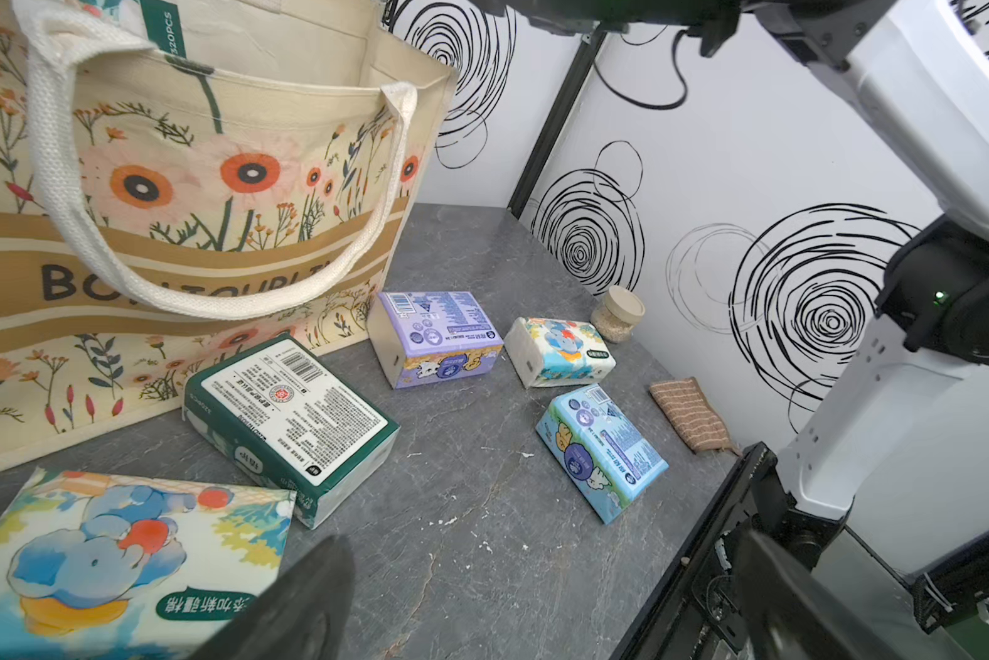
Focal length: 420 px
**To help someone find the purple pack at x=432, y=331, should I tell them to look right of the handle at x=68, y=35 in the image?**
yes

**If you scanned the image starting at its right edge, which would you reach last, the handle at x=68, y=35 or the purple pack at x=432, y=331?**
the handle

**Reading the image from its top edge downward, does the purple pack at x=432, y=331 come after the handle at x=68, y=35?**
yes

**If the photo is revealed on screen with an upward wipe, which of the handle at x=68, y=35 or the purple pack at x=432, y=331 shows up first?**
the purple pack

